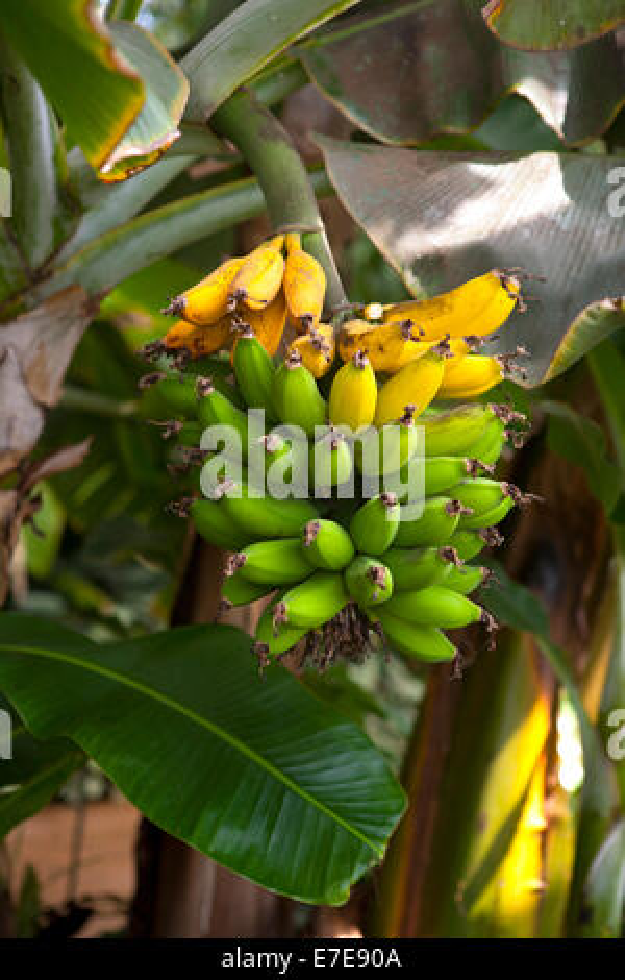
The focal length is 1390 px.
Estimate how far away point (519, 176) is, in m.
1.421
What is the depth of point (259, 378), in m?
1.192
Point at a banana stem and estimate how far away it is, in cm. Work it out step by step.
Location: (280, 178)
Edges: (234, 96), (346, 301)
Span in pixels = √((346 - 234)² + (301 - 96)²) = 234 px
Physical span ≈ 21.1 cm
Depth = focal length × physical span / span in pixels = 1390 × 21.1 / 234 = 125.3 cm
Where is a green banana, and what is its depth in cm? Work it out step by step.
Location: (263, 513)
Edges: (217, 495), (311, 520)
Span in pixels = √((311 - 217)² + (520 - 495)²) = 97 px
Physical span ≈ 8.3 cm
Depth = focal length × physical span / span in pixels = 1390 × 8.3 / 97 = 118.9 cm
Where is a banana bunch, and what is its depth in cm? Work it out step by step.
Location: (330, 401)
Edges: (251, 255), (430, 659)
Span in pixels = √((430 - 251)² + (659 - 255)²) = 442 px
Physical span ≈ 37.8 cm
Depth = focal length × physical span / span in pixels = 1390 × 37.8 / 442 = 118.9 cm
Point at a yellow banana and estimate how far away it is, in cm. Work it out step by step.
Location: (461, 307)
Edges: (386, 322), (519, 295)
Span in pixels = √((519 - 386)² + (322 - 295)²) = 136 px
Physical span ≈ 12.1 cm
Depth = focal length × physical span / span in pixels = 1390 × 12.1 / 136 = 123.7 cm
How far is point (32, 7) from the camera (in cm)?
106.4
